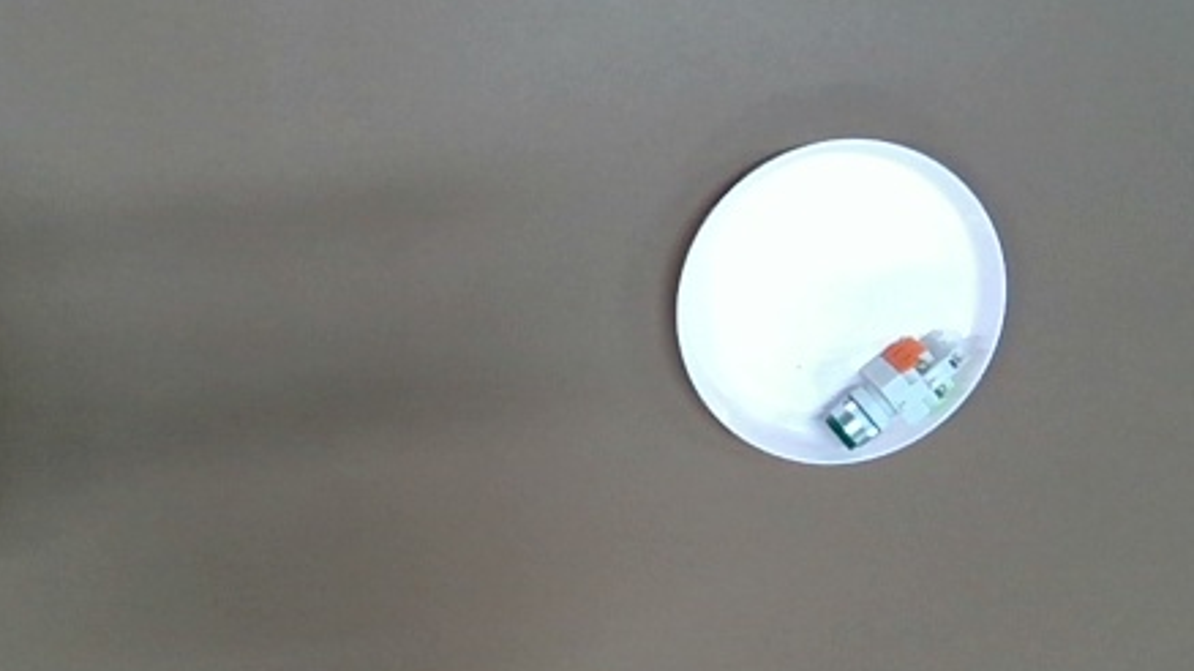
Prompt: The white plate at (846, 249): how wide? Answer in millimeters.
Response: I'd say 183 mm.

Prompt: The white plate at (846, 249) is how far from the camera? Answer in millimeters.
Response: That's 590 mm.

